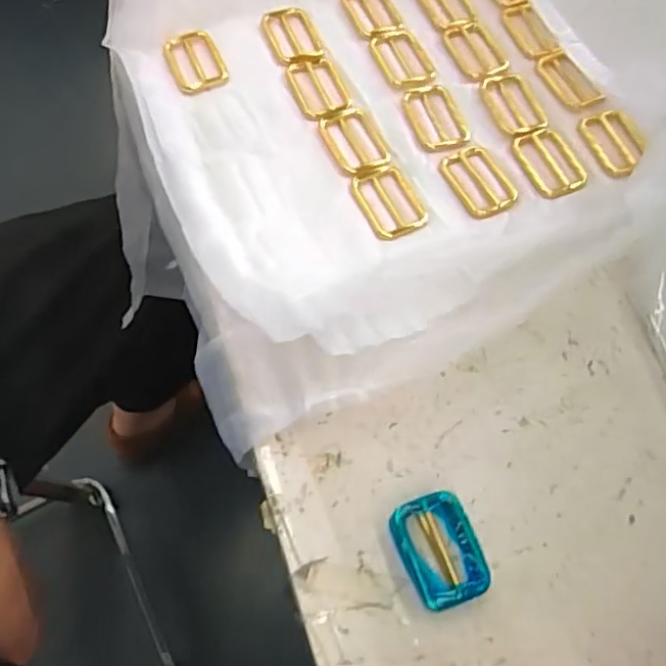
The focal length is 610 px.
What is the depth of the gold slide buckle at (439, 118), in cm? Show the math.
Edges: (418, 87), (449, 149)
True size ≈ 4.1 cm
Apparent size = √((449 − 418)² + (149 − 87)²) = 69 px
Distance = focal length × true size / apparent size = 610 × 4.1 / 69 = 36.2 cm
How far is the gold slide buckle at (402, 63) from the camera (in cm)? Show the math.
Edges: (388, 34), (417, 87)
True size ≈ 3.8 cm
Apparent size = √((417 − 388)² + (87 − 34)²) = 60 px
Distance = focal length × true size / apparent size = 610 × 3.8 / 60 = 38.6 cm
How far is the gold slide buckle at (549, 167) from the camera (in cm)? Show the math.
Edges: (528, 133), (570, 193)
True size ≈ 4.2 cm
Apparent size = √((570 − 528)² + (193 − 133)²) = 73 px
Distance = focal length × true size / apparent size = 610 × 4.2 / 73 = 35.1 cm
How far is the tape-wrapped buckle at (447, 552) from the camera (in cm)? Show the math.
Edges: (416, 497), (464, 603)
True size ≈ 4.9 cm
Apparent size = √((464 − 416)² + (603 − 497)²) = 116 px
Distance = focal length × true size / apparent size = 610 × 4.9 / 116 = 25.8 cm
